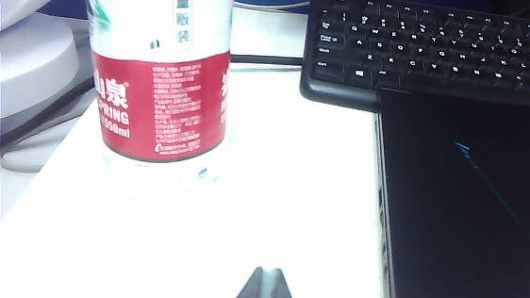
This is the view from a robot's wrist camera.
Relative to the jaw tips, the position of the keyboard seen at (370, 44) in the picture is higher.
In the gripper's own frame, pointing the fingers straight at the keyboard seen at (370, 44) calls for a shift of 6.1 cm to the right and 6.4 cm down.
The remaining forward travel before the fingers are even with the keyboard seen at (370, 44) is 29.9 cm.
